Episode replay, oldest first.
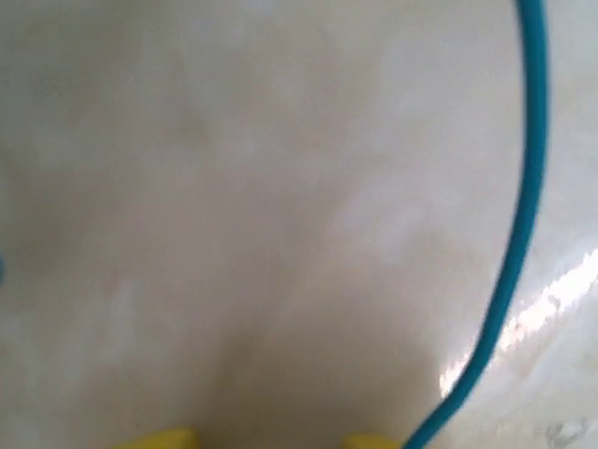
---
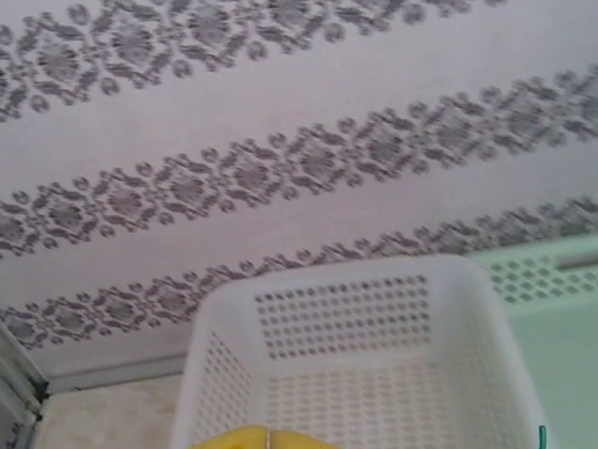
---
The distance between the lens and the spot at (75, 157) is 18 inches.
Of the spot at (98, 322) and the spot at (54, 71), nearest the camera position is the spot at (54, 71).
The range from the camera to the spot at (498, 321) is 17 inches.
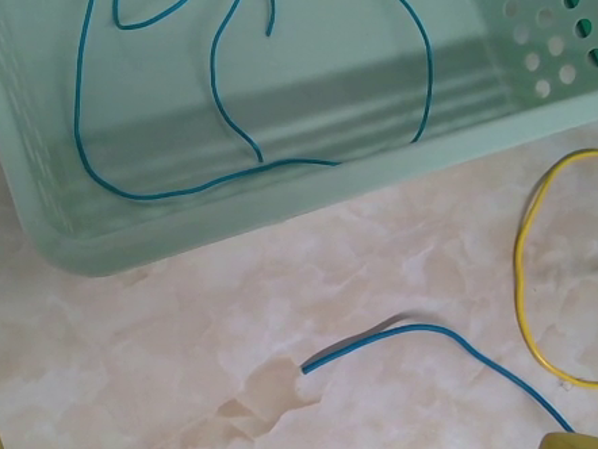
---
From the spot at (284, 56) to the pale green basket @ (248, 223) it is 5 inches.
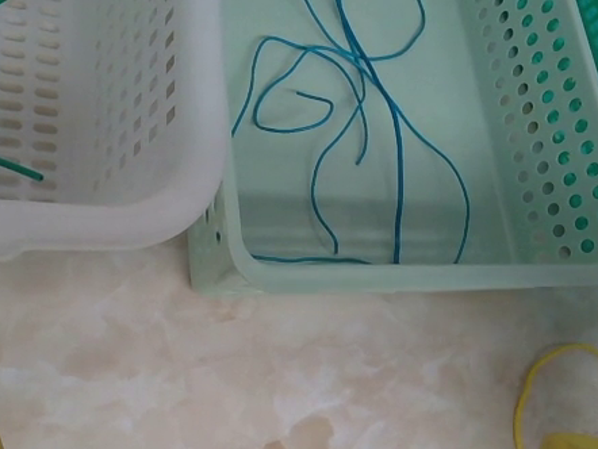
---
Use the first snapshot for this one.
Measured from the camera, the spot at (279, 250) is 4 inches away.
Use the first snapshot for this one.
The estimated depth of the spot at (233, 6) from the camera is 3 inches.
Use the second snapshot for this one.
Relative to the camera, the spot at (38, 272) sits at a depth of 21 inches.
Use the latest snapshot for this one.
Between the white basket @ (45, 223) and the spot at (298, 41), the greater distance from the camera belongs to the spot at (298, 41).
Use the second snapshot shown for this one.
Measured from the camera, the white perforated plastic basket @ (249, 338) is 21 inches away.
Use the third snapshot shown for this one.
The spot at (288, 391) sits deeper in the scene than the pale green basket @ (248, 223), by 3 inches.
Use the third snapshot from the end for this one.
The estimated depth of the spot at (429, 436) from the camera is 18 inches.
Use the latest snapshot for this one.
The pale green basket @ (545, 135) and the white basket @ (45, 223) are 13 inches apart.
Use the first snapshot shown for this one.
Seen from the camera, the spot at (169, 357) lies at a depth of 4 inches.
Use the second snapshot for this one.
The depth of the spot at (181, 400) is 16 inches.
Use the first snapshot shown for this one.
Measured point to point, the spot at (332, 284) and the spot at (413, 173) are 1 inch apart.
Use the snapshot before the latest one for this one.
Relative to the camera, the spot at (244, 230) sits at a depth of 6 inches.
